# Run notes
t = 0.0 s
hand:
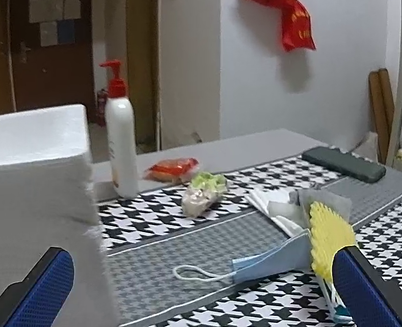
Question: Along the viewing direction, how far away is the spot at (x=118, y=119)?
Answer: about 41.7 cm

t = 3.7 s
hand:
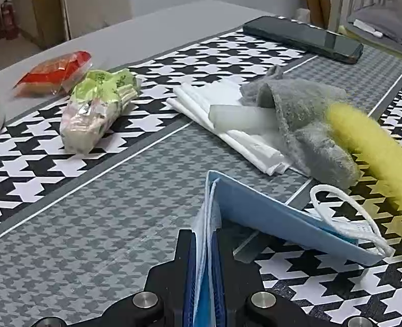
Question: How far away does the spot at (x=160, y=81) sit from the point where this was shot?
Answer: about 30.5 cm

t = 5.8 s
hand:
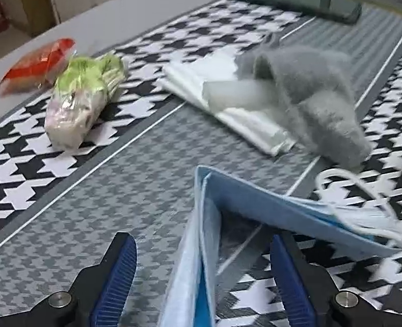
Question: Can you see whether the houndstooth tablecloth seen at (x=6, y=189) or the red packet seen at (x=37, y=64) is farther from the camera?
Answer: the red packet

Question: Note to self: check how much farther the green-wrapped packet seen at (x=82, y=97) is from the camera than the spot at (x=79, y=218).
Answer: about 3.0 cm

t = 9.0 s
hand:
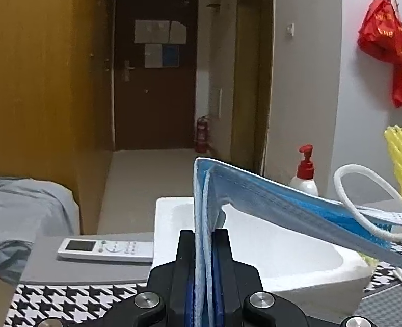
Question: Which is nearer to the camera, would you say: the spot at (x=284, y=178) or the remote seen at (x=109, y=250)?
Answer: the remote seen at (x=109, y=250)

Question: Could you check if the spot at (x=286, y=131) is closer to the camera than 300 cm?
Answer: yep

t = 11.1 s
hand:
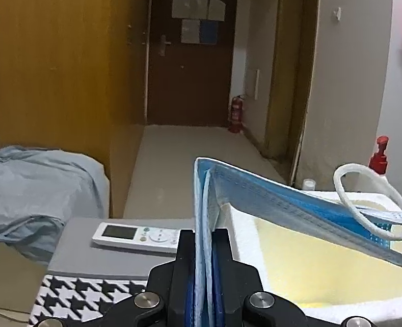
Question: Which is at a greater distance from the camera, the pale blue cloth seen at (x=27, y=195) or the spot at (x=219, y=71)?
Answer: the spot at (x=219, y=71)

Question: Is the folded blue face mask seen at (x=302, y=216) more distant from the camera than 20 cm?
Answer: nope

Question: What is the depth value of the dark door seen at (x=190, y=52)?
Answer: about 367.7 cm

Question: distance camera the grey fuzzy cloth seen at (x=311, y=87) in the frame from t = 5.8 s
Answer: about 19.5 cm

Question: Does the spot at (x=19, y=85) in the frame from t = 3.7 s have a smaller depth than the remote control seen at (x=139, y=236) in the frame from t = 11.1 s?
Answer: yep

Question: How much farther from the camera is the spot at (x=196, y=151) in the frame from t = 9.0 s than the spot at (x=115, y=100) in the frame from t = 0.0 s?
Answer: 359.3 cm

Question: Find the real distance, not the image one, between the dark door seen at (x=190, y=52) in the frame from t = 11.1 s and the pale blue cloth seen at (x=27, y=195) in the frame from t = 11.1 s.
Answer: about 308.4 cm

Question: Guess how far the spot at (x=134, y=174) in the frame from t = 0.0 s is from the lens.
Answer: about 45.4 cm

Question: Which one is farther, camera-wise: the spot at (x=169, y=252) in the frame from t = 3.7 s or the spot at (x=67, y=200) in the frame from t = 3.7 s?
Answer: the spot at (x=67, y=200) in the frame from t = 3.7 s

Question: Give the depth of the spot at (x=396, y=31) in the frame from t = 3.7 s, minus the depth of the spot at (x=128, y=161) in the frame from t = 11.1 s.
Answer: -104.5 cm

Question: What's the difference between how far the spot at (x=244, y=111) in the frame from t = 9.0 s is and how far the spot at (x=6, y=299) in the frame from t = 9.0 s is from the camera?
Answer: about 204.7 cm

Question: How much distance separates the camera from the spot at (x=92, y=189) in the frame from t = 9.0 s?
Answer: about 190.4 cm

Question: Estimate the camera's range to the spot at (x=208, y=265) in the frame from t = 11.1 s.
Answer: about 9.5 cm

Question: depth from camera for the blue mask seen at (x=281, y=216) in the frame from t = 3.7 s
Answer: about 13.9 cm

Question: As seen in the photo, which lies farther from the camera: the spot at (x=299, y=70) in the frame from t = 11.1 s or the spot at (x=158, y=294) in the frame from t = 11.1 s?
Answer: the spot at (x=299, y=70) in the frame from t = 11.1 s

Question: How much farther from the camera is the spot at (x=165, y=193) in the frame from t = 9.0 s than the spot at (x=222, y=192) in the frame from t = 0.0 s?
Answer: 226.5 cm

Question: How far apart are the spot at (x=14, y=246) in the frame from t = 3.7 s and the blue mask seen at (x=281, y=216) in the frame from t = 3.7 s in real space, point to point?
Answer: about 15.5 cm

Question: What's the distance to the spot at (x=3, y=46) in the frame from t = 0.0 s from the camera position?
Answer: about 264.0 cm

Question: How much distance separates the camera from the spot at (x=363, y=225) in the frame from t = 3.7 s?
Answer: about 14.9 cm

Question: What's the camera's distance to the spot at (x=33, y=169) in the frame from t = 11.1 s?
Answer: about 118.7 cm

